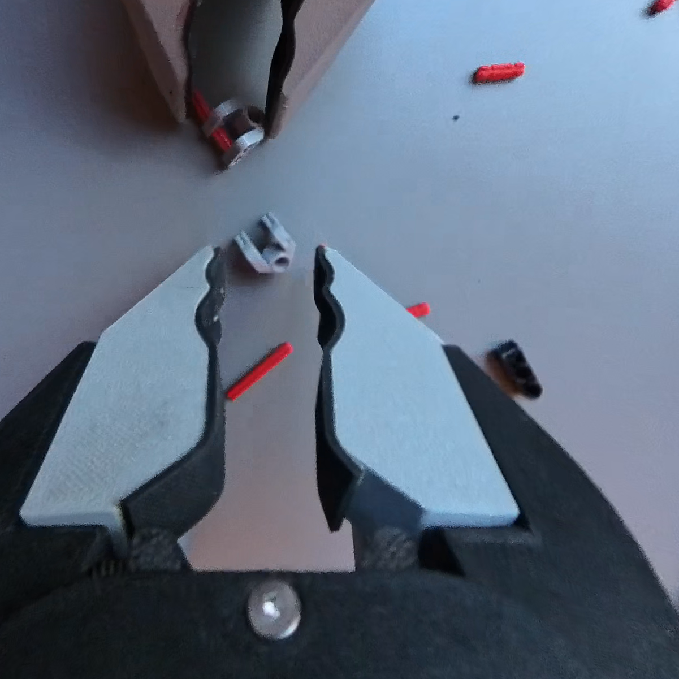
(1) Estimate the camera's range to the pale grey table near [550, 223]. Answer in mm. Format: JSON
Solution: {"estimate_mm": 177}
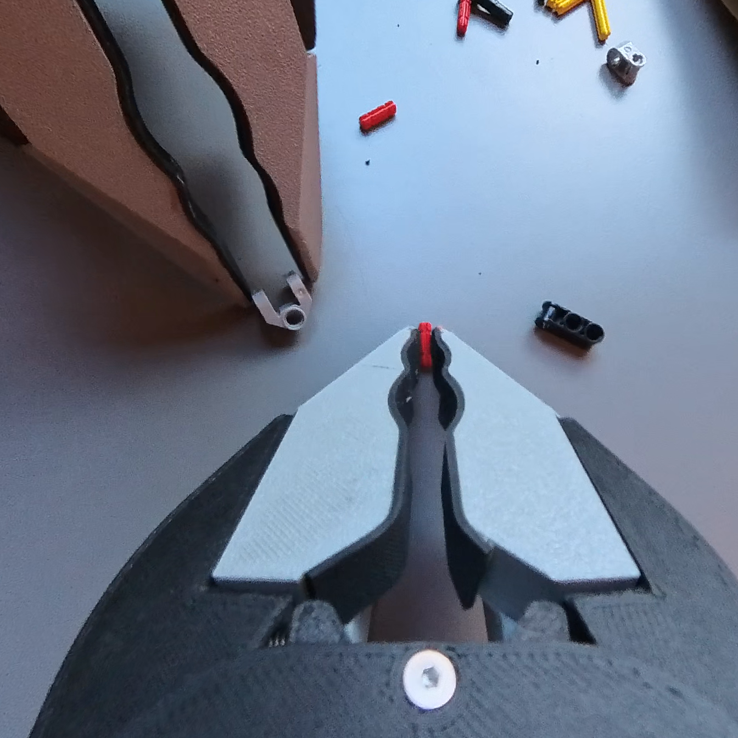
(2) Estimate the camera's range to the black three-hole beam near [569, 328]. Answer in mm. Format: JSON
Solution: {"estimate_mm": 149}
